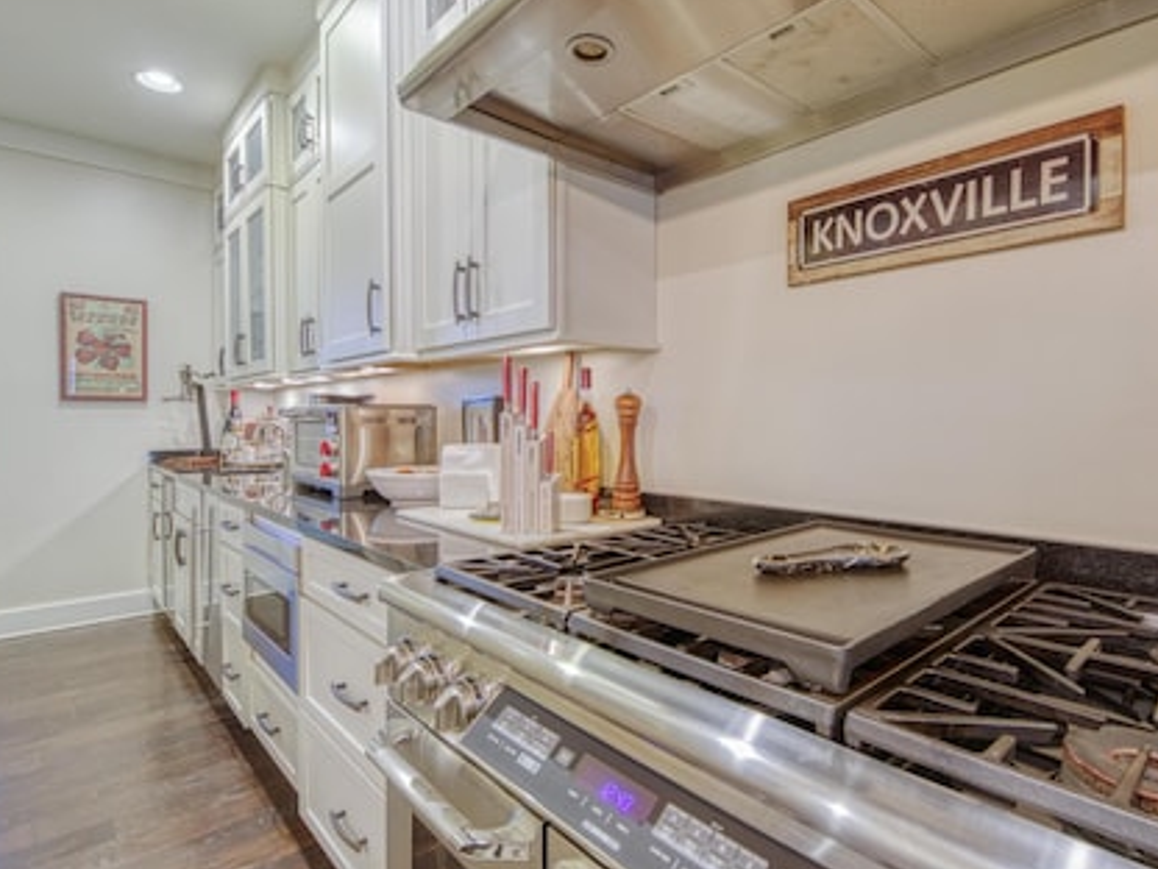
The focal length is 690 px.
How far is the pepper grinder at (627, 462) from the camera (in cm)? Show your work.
Opposite edges: (625, 392), (626, 516)
True size ~ 29.5 cm
Size in pixels = sqrt((626 - 625)**2 + (516 - 392)**2) = 124 px
Depth = focal length * true size / size in pixels = 690 * 29.5 / 124 = 164.2 cm
